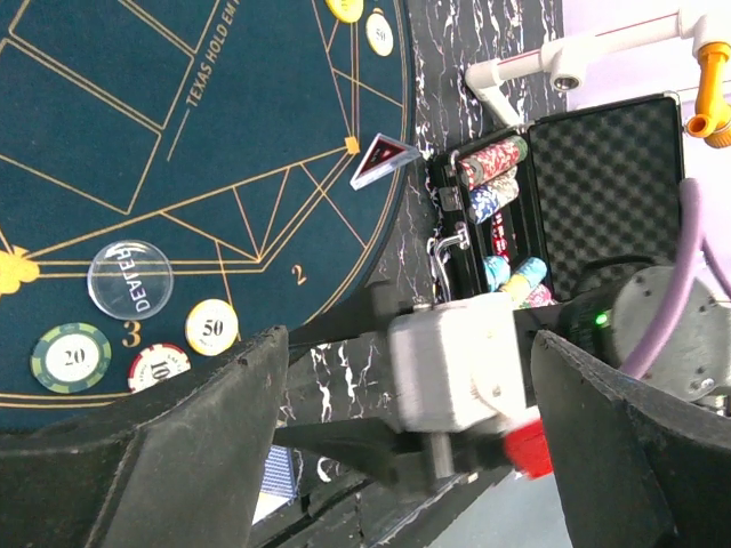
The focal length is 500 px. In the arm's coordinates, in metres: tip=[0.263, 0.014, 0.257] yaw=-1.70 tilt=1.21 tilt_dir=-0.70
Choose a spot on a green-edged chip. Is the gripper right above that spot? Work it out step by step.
Green-edged chip: pixel (72, 351)
Where the gripper would land: (73, 315)
Gap right in the image ≈ -0.001 m
Gap up in the image ≈ -0.020 m
Image right, in the arm's axes = (cos(yaw), sin(yaw)) = (cos(-1.70), sin(-1.70)) = (-0.129, -0.992)
Image up, in the arm's axes = (-sin(yaw), cos(yaw)) = (0.992, -0.129)
Move = gap right · image right + gap up · image up = -0.001 · (-0.129, -0.992) + (-0.020) · (0.992, -0.129) = (-0.020, 0.004) m
New position = tip + move = (0.263, 0.014) + (-0.020, 0.004) = (0.243, 0.018) m
Distance to move = √((-0.020)² + 0.004²) = 0.02040 m
Lined up (within 0.02 m)? 0.02040 ≥ 0.02, so no
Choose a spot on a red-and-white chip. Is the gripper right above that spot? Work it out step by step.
Red-and-white chip: pixel (162, 362)
Where the gripper would land: (73, 315)
Gap right in the image ≈ 0.052 m
Gap up in the image ≈ -0.033 m
Image right, in the arm's axes = (cos(yaw), sin(yaw)) = (cos(-1.70), sin(-1.70)) = (-0.129, -0.992)
Image up, in the arm's axes = (-sin(yaw), cos(yaw)) = (0.992, -0.129)
Move = gap right · image right + gap up · image up = 0.052 · (-0.129, -0.992) + (-0.033) · (0.992, -0.129) = (-0.039, -0.047) m
New position = tip + move = (0.263, 0.014) + (-0.039, -0.047) = (0.224, -0.033) m
Distance to move = √((-0.039)² + (-0.047)²) = 0.061 m
Lined up (within 0.02 m)? 0.061 ≥ 0.02, so no
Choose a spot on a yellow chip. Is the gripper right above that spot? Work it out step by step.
Yellow chip: pixel (213, 320)
Where the gripper would land: (73, 315)
Gap right in the image ≈ 0.087 m
Gap up in the image ≈ -0.006 m
Image right, in the arm's axes = (cos(yaw), sin(yaw)) = (cos(-1.70), sin(-1.70)) = (-0.129, -0.992)
Image up, in the arm's axes = (-sin(yaw), cos(yaw)) = (0.992, -0.129)
Move = gap right · image right + gap up · image up = 0.087 · (-0.129, -0.992) + (-0.006) · (0.992, -0.129) = (-0.017, -0.086) m
New position = tip + move = (0.263, 0.014) + (-0.017, -0.086) = (0.246, -0.072) m
Distance to move = √((-0.017)² + (-0.086)²) = 0.088 m
Lined up (within 0.02 m)? 0.088 ≥ 0.02, so no
